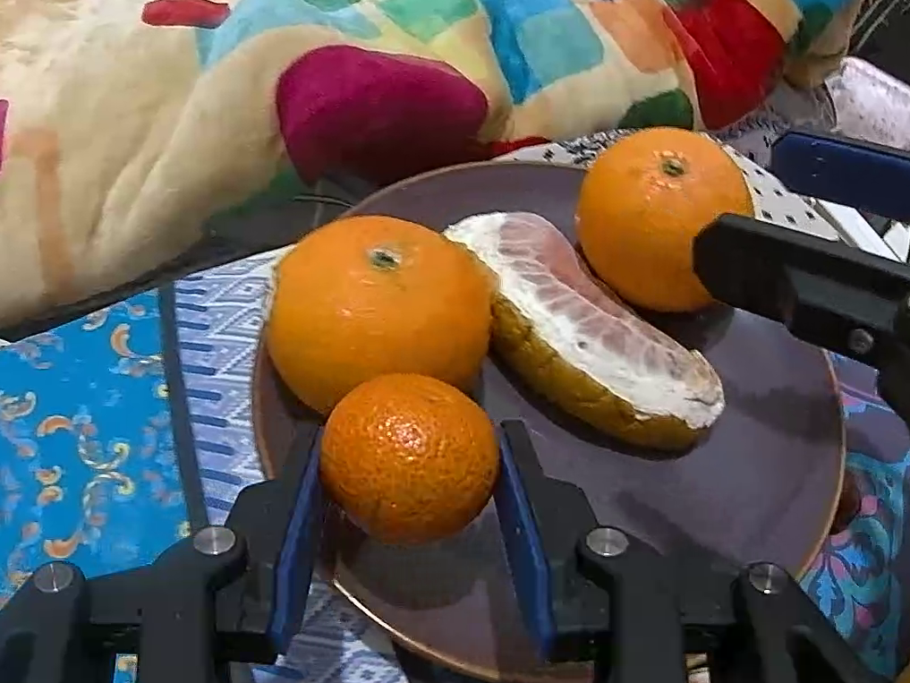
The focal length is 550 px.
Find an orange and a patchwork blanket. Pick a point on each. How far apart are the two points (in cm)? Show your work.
Orange: at (409, 449), depth ≈ 9.7 cm
Patchwork blanket: at (55, 118), depth ≈ 32.3 cm
Gap in the image plane ≈ 30.3 cm
Depth gap = 32.3 - 9.7 = 22.6 cm
Total distance = √(gap in the image plane² + depth gap²) = √(30.3² + 22.6²) = 37.8 cm
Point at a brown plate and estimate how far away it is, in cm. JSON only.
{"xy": [757, 490], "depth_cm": 13.8}
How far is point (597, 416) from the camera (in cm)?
15.1
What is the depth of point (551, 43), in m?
0.444
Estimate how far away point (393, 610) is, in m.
0.113
